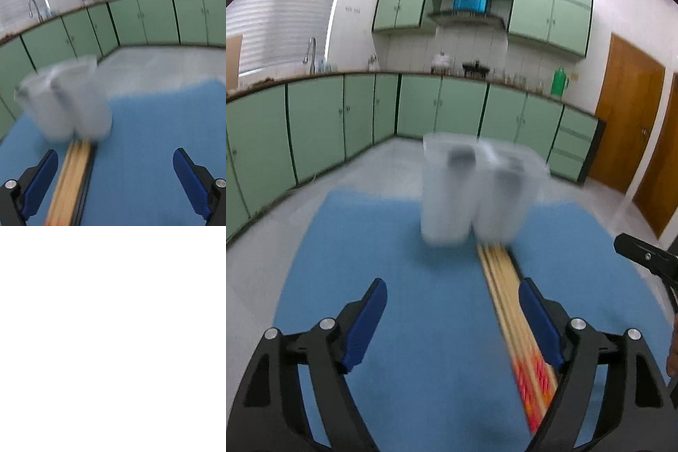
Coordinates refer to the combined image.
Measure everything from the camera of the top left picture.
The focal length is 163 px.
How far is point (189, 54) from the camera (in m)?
1.649
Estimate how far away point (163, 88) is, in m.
1.264
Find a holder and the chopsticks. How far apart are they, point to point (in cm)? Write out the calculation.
Holder: at (68, 103), depth ≈ 23.5 cm
Chopsticks: at (69, 190), depth ≈ 21.1 cm
Gap in the image plane ≈ 12.9 cm
Depth gap = 23.5 - 21.1 = 2.4 cm
Total distance = √(gap in the image plane² + depth gap²) = √(12.9² + 2.4²) = 13.1 cm
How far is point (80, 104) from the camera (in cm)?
23.5
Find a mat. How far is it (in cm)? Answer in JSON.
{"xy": [168, 137], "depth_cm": 25.0}
